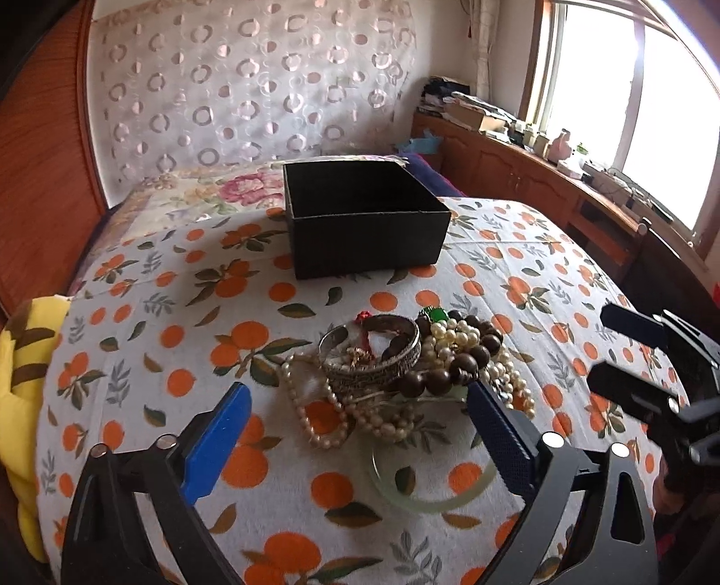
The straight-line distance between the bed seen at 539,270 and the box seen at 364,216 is 8.7 inches.
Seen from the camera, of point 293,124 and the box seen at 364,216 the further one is point 293,124.
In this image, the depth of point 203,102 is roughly 49.1 inches.
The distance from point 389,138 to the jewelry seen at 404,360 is 88.4 inches.
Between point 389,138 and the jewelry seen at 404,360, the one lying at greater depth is point 389,138.
